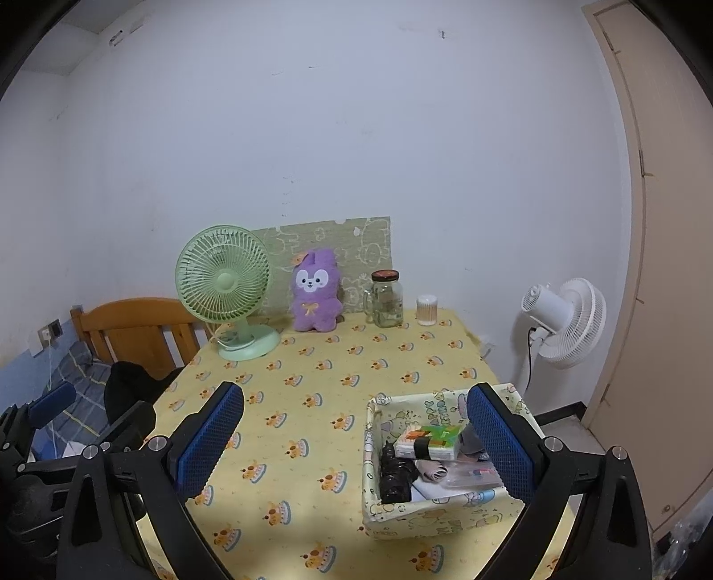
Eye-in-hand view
**Question:** What displacement of the soft fabric basket at pixel column 374, row 464, in camera-frame left/right, up/down and forward/back, would make it coincide with the white floor fan at pixel column 566, row 321? In m, please. Round it. Use signs: + is right and down and forward.
**Answer:** (0.59, -0.12, 0.38)

**Question:** From the purple plush rabbit at pixel column 315, row 292, in which camera directions and by how much does the white floor fan at pixel column 566, row 321 lie? Left/right, up/down, forward/back please. In m, please. Round it. Count right and down and forward as positive.
**Answer:** (0.72, 0.08, -0.09)

**Question:** The green desk fan at pixel column 227, row 286 needs to end up where the soft fabric basket at pixel column 374, row 464 is; how far left/right, up/down and forward/back should it go by the camera's axes? In m, please. Round it. Use signs: + is right and down and forward.
**Answer:** (0.28, 0.20, -0.27)

**Question:** Compared with 0.2 m, is the purple plush rabbit narrower?
**Answer:** yes

